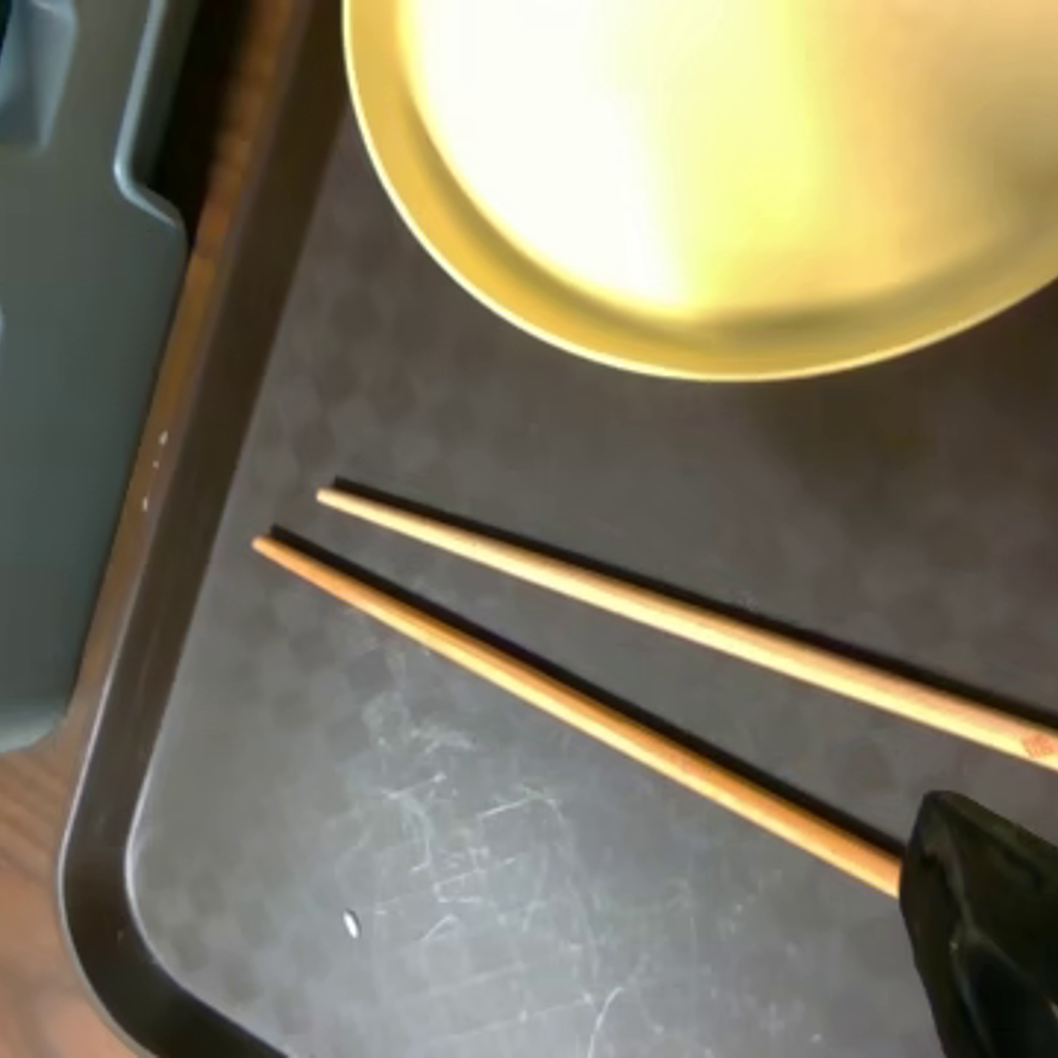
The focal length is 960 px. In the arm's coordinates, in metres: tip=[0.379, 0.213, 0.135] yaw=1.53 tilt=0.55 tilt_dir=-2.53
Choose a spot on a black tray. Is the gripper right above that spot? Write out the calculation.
Black tray: pixel (1047, 509)
Spot straight below the gripper: (631, 671)
Error right in the image ~ 0.086 m
Error up in the image ~ 0.038 m
Image right, in the arm's axes = (cos(yaw), sin(yaw)) = (cos(1.53), sin(1.53)) = (0.041, 0.999)
Image up, in the arm's axes = (-sin(yaw), cos(yaw)) = (-0.999, 0.041)
Move = error right * image right + error up * image up = 0.086 * (0.041, 0.999) + 0.038 * (-0.999, 0.041) = (-0.034, 0.087) m
Target = tip + move = (0.379, 0.213) + (-0.034, 0.087) = (0.345, 0.300) m
Length of the move = sqrt((-0.034)**2 + 0.087**2) = 0.093 m
Lined up (within 0.02 m)? 0.093 >= 0.02, so no
